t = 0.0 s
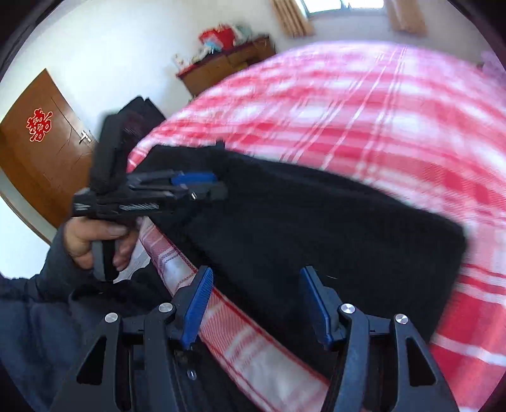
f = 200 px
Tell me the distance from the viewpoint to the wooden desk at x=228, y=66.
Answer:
about 161 cm
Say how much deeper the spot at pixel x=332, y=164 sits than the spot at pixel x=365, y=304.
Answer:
about 9 cm
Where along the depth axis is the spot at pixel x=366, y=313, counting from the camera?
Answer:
about 10 cm
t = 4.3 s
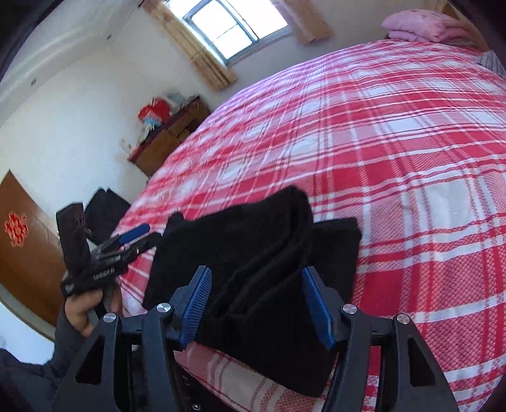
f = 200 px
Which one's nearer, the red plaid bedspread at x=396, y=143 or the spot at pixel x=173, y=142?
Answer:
the red plaid bedspread at x=396, y=143
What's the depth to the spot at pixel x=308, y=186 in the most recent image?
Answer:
about 22 cm
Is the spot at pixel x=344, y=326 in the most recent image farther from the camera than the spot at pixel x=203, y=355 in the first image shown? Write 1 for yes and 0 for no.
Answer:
0
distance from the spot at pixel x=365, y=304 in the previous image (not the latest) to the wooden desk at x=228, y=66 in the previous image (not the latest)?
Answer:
about 228 cm
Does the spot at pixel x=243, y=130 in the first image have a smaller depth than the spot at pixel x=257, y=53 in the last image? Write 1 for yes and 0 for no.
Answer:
1
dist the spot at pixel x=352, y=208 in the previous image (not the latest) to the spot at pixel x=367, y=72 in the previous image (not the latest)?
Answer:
about 47 cm
